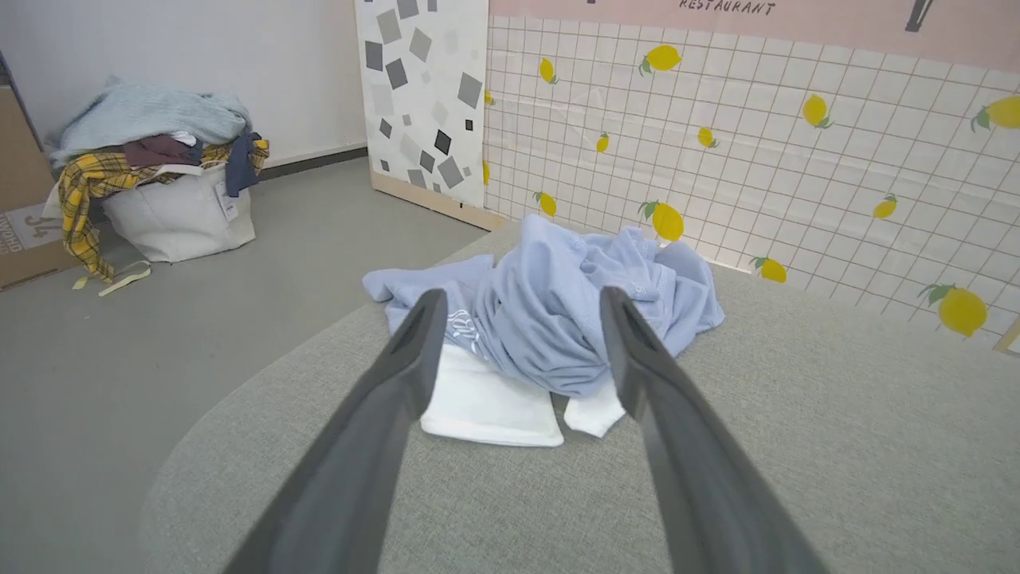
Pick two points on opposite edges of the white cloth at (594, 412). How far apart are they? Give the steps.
Physical size ~ 2.4 cm
Edges: (587, 397), (605, 433)
Size in the image = sqrt((605 - 587)**2 + (433 - 397)**2) = 40 px
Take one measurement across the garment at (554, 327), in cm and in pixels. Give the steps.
Physical size ~ 11.6 cm
Edges: (521, 234), (579, 396)
Size in the image = sqrt((579 - 521)**2 + (396 - 234)**2) = 172 px
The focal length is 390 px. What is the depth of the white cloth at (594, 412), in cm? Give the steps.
Depth = focal length * physical size / size in the image = 390 * 2.4 / 40 = 23.4 cm
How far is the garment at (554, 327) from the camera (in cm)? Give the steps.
Depth = focal length * physical size / size in the image = 390 * 11.6 / 172 = 26.3 cm
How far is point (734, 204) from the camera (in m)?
0.87
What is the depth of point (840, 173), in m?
0.74
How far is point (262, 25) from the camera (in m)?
1.38
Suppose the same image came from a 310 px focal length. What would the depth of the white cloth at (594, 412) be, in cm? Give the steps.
Depth = focal length * physical size / size in the image = 310 * 2.4 / 40 = 18.6 cm
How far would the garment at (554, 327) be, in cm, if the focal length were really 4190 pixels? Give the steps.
Depth = focal length * physical size / size in the image = 4190 * 11.6 / 172 = 282.6 cm
